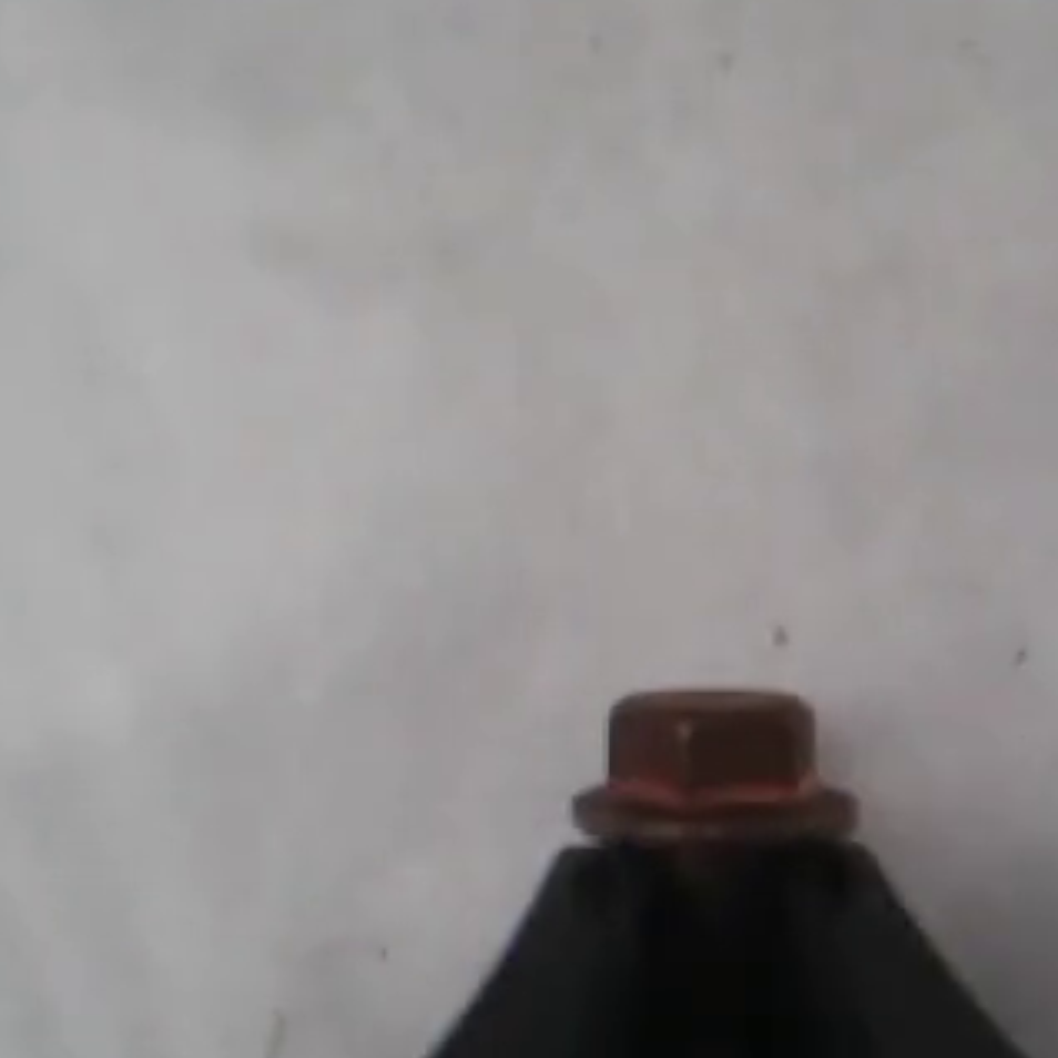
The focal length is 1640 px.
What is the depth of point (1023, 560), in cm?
17.1
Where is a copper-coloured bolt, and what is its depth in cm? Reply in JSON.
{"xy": [710, 763], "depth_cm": 11.3}
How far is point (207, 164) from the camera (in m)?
0.18
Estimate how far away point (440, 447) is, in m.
0.17
